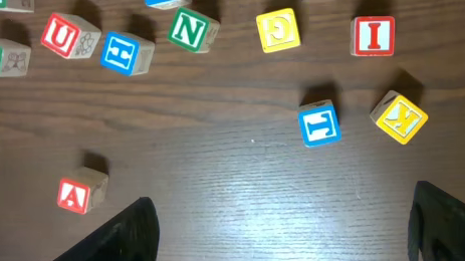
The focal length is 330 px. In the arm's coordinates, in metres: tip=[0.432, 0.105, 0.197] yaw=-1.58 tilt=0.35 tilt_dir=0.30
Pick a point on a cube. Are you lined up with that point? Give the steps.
Cube: at (74, 194)
Where the gripper would land: (298, 119)
Offset right in the image ≈ -0.207 m
Offset up in the image ≈ -0.077 m
Image right, in the arm's axes = (cos(yaw), sin(yaw)) = (cos(-1.58), sin(-1.58)) = (-0.009, -1.000)
Image up, in the arm's axes = (-sin(yaw), cos(yaw)) = (1.000, -0.009)
Move = offset right × image right + offset up × image up = -0.207 × (-0.009, -1.000) + (-0.077) × (1.000, -0.009) = (-0.075, 0.208) m
Target = tip + move = (0.432, 0.105) + (-0.075, 0.208) = (0.357, 0.313) m
Length of the move = √((-0.075)² + 0.208²) = 0.221 m
Lined up (within 0.02 m)? 0.221 ≥ 0.02, so no
